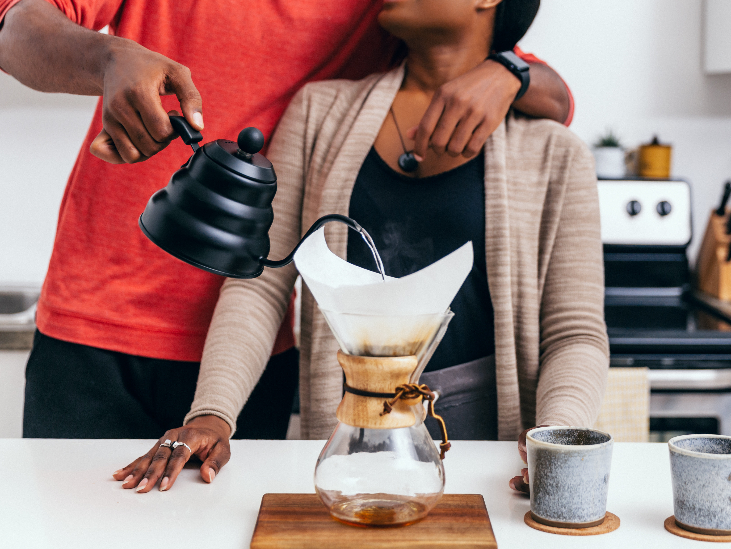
**Depth reading at the glass coffee carafe at (383, 423)? Tell me briefly.**
111.6 cm from the camera.

**How far from the camera would you say the leather tie cord at (409, 396) is? Tell me briefly.**
It's 111.6 cm away.

**Find the depth of the white paper filter at (371, 285). Tell me briefly.**
The camera is 108.9 cm from the white paper filter at (371, 285).

**What's the range from the camera to the point at (141, 74)? Tell me briefly.**
117.9 cm.

